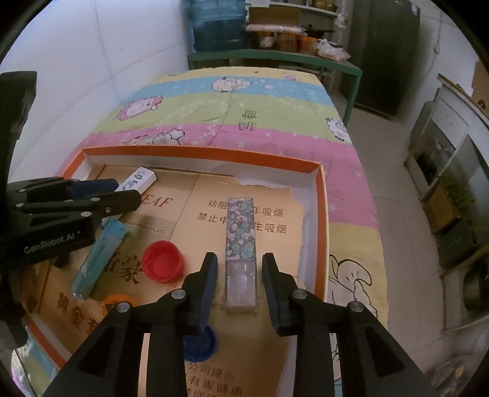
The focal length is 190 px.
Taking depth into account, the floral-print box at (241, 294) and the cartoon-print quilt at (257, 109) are 26.3 cm apart.
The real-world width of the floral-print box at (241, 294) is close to 1.9 cm.
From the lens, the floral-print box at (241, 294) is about 10.3 cm away.
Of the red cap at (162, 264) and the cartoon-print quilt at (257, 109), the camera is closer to the red cap.
